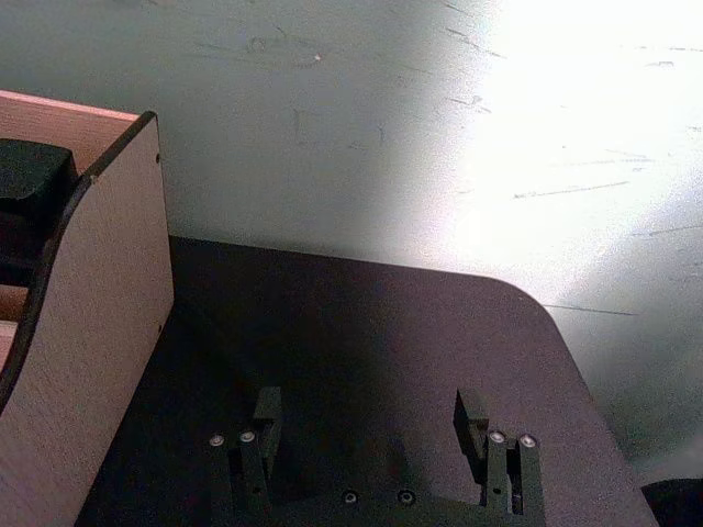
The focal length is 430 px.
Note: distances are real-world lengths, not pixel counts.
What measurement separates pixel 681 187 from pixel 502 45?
8.33 inches

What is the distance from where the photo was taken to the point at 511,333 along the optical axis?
34.0 cm

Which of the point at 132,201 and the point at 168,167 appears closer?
the point at 132,201

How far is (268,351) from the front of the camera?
0.28 m

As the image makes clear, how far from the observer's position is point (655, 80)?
0.30m

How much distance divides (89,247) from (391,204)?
0.797 ft

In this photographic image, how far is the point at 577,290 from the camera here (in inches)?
17.40

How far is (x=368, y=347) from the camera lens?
0.988ft

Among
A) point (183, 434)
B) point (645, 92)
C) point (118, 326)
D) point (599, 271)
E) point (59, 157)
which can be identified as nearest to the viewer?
point (59, 157)

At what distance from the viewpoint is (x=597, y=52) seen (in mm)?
287

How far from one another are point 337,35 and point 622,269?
1.145 feet

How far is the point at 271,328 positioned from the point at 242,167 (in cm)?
13.0

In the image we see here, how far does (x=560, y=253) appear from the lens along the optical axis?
1.333 ft

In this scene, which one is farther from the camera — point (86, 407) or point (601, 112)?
point (601, 112)

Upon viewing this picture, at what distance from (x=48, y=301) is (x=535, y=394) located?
288 millimetres

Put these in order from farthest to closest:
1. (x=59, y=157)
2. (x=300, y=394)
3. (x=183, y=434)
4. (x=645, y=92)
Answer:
(x=645, y=92), (x=300, y=394), (x=183, y=434), (x=59, y=157)

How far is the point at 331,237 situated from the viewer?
38.5 cm

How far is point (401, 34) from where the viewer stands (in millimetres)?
276

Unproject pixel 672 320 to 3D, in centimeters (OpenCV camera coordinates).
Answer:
(36.2, 6.3, 47.9)

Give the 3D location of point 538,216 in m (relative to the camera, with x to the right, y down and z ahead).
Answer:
(0.166, -0.041, 0.377)

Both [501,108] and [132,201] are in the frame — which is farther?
[501,108]

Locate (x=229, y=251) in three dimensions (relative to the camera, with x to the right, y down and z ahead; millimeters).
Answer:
(-96, -10, 349)

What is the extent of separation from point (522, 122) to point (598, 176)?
0.291 feet
